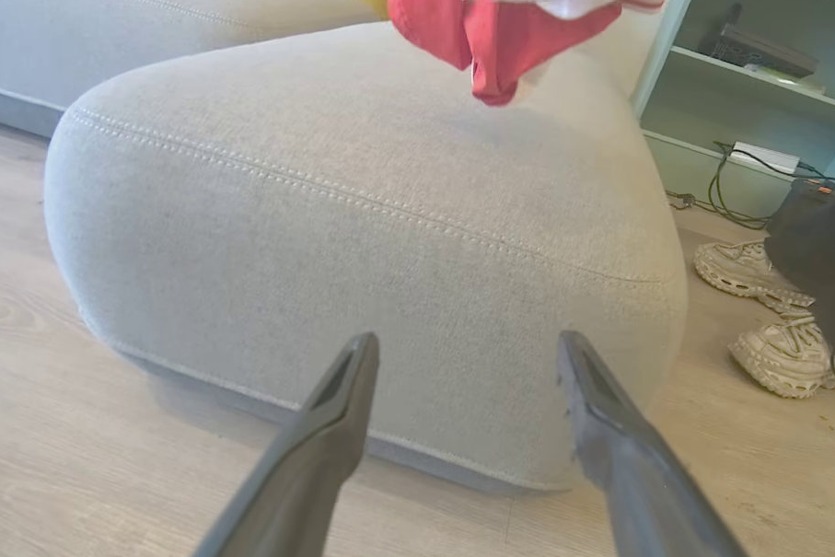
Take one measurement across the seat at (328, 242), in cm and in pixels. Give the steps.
True size ≈ 52.3 cm
Edges: (45, 208), (687, 286)
Size in the image = √((687 − 45)² + (286 − 208)²) = 647 px
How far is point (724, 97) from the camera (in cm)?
148.8
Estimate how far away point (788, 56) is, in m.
1.35
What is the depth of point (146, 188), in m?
0.33
